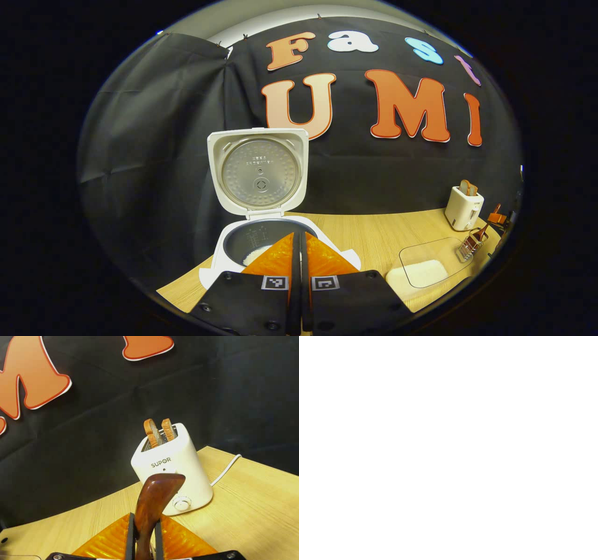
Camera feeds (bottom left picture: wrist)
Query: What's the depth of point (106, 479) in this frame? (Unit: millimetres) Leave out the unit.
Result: 513
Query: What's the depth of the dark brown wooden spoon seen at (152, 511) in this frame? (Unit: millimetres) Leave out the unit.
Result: 116
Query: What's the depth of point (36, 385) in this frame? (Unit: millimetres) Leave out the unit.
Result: 351
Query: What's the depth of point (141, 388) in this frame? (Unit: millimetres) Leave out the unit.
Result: 434
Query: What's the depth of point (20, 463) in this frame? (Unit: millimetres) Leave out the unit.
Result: 415
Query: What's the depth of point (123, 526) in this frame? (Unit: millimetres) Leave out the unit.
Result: 118
